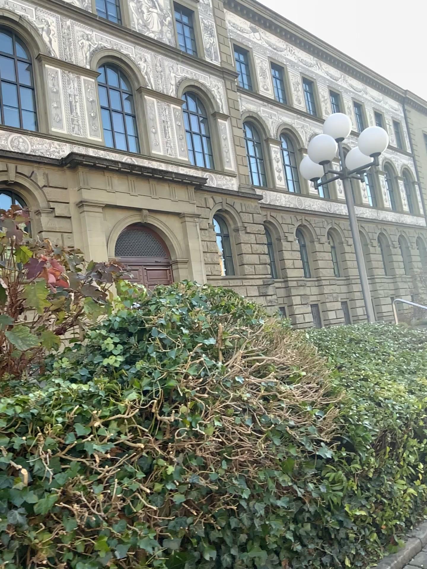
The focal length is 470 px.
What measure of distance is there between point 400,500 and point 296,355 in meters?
1.23

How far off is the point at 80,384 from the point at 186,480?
681 mm

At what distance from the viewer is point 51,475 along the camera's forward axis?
6.17 feet

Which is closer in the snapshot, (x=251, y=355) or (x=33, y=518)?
(x=33, y=518)

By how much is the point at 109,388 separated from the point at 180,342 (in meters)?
0.48

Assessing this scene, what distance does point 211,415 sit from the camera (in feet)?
8.06

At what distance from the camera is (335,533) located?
2.90 metres

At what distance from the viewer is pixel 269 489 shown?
2.52 metres

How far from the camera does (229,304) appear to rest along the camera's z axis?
3.32m

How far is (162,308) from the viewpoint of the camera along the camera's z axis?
288 cm

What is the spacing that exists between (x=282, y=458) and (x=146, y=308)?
1.20 metres

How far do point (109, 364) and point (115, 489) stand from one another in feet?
2.36

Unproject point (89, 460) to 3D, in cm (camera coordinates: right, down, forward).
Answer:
(-52, 76, 197)

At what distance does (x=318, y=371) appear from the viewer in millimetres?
3297

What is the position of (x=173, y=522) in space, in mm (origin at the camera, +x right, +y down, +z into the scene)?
(-177, 1104, 2137)

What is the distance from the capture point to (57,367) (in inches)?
102

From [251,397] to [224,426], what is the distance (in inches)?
11.8

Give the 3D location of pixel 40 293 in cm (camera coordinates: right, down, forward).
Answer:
(-103, 9, 283)

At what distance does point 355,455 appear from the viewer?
3.26 m
